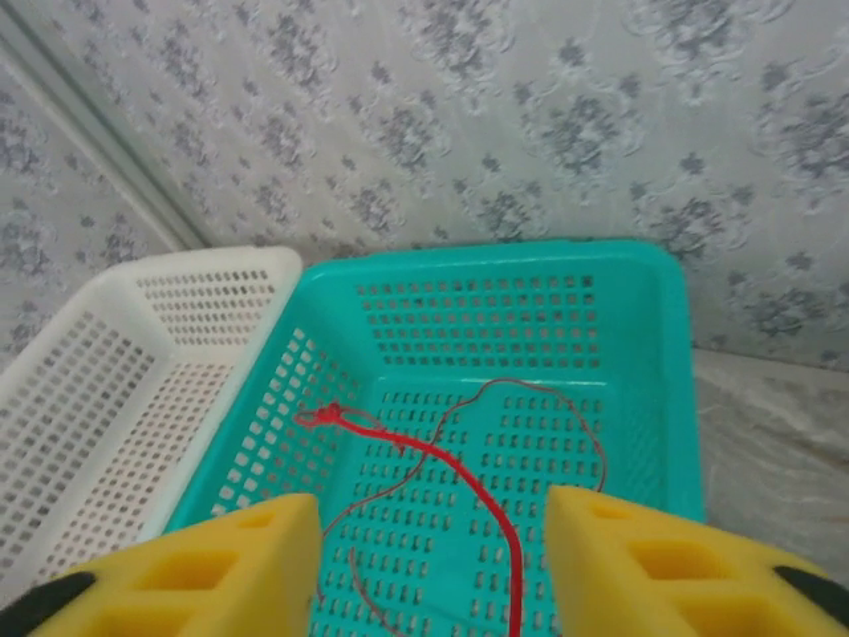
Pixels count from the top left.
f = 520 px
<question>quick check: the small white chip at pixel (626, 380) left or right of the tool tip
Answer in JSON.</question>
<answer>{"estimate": null}</answer>
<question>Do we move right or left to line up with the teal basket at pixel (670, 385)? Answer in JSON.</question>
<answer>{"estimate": "right"}</answer>
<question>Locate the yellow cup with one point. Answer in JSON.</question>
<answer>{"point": null}</answer>
